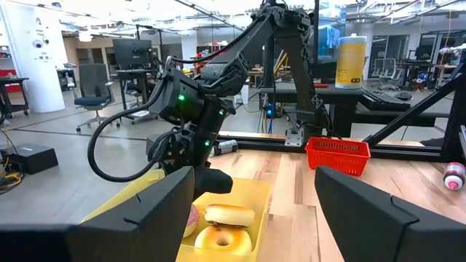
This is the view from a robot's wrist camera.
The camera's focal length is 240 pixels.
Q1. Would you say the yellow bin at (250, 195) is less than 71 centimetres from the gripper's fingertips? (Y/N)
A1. Y

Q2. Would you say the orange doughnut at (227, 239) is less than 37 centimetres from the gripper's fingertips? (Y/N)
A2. Y

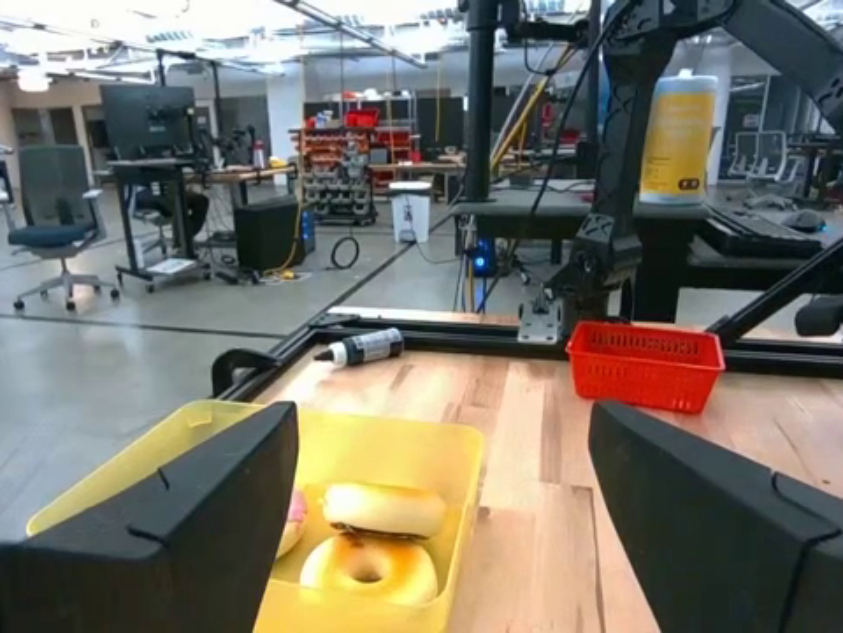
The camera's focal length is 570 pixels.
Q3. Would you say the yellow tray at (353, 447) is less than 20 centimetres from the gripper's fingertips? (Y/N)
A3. N

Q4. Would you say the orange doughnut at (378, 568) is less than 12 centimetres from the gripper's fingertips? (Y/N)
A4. N

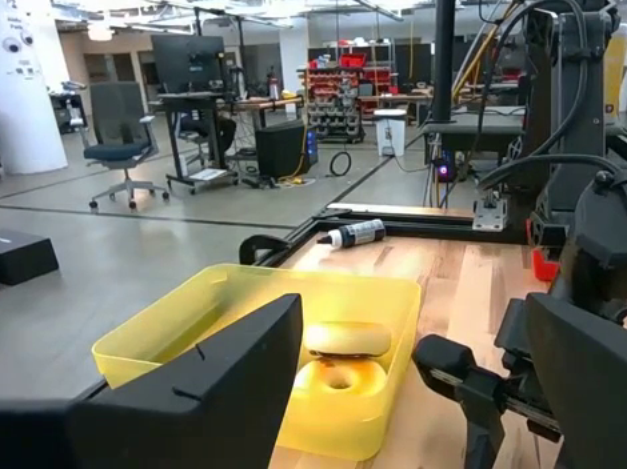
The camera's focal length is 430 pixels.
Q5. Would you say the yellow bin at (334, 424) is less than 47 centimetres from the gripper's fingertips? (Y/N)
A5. Y

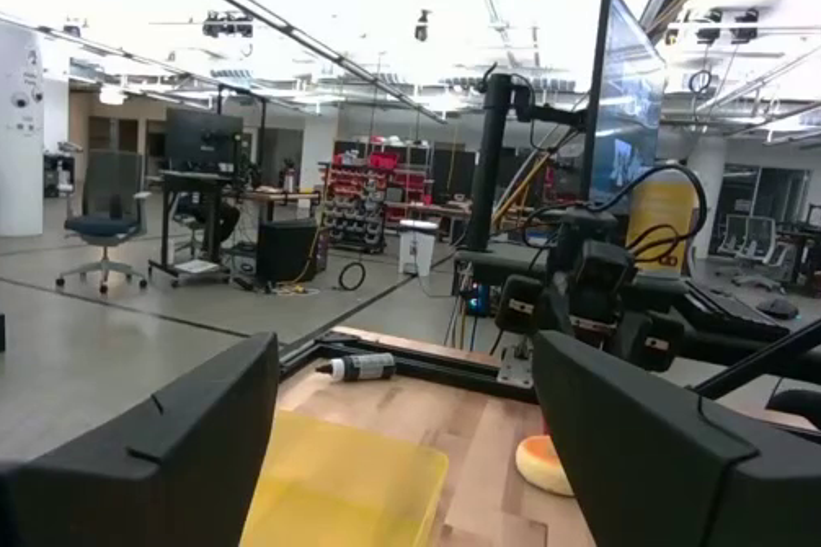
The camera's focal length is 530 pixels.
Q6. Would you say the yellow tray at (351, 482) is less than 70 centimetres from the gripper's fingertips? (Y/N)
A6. Y

